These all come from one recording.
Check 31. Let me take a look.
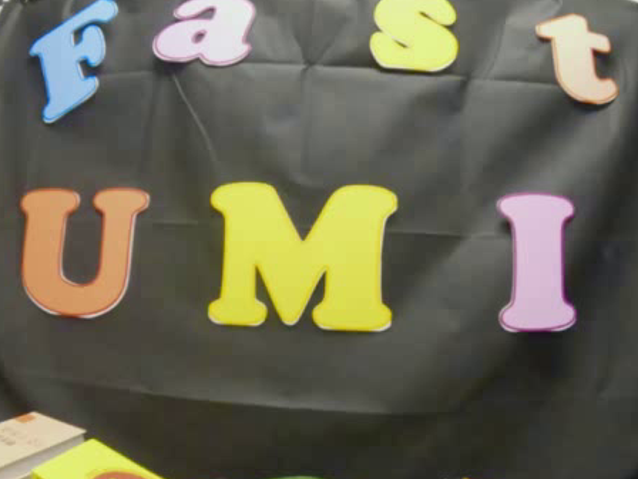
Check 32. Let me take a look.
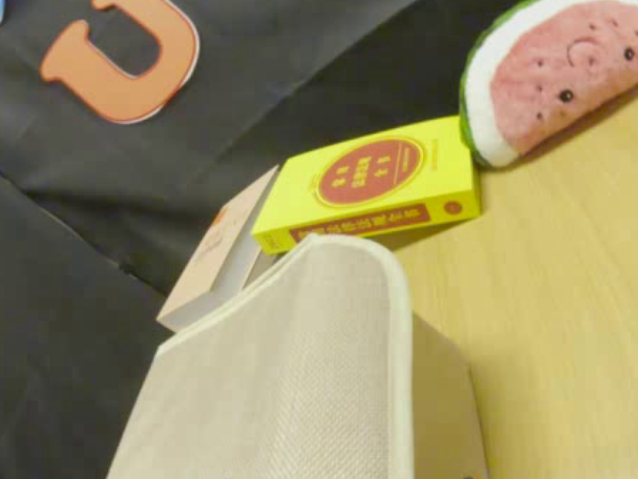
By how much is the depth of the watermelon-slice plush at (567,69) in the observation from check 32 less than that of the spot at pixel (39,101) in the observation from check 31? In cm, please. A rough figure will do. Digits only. 58
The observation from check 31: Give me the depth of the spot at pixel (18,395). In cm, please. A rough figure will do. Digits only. 85
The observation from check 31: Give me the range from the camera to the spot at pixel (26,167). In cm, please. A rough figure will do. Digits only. 94
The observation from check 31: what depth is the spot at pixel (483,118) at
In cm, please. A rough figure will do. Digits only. 88
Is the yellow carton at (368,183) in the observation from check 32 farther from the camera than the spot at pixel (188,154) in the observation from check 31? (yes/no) no
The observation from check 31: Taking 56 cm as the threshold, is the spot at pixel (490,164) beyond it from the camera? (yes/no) yes
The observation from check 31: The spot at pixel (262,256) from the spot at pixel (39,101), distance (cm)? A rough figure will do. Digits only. 76
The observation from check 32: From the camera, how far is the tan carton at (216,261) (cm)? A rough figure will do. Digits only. 59
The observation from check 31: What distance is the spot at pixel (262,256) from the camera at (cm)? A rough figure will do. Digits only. 88
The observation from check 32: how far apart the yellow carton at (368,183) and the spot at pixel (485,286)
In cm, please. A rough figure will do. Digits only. 20
